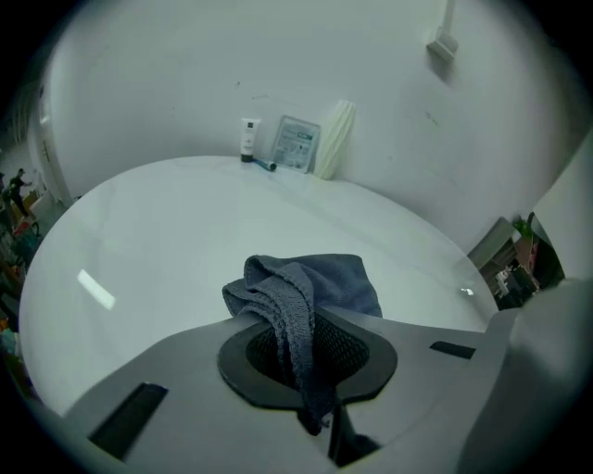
Question: distance camera pixel (x=360, y=251)
Answer in cm.
Answer: Pixel (x=360, y=251) has a depth from the camera of 21 centimetres.

Question: What's the distance from my viewpoint to pixel (x=376, y=219) (cm)?
Answer: The distance between the lens and pixel (x=376, y=219) is 30 centimetres.

Question: Q: distance between pixel (x=232, y=118) and pixel (x=376, y=219) (cm)?
Answer: From pixel (x=232, y=118) to pixel (x=376, y=219) it is 49 centimetres.

Question: I'd like the distance from the camera to pixel (x=232, y=118). Answer in cm.
Answer: The camera sees pixel (x=232, y=118) at a depth of 32 centimetres.

Question: Who's farther from the camera here, pixel (x=325, y=173) or pixel (x=370, y=218)?
Answer: Checking pixel (x=325, y=173) against pixel (x=370, y=218), the farther from the camera turns out to be pixel (x=325, y=173).

Question: Which is at less depth: pixel (x=217, y=297) or pixel (x=220, y=173)?
Answer: Between pixel (x=220, y=173) and pixel (x=217, y=297), the nearer to the camera turns out to be pixel (x=217, y=297).

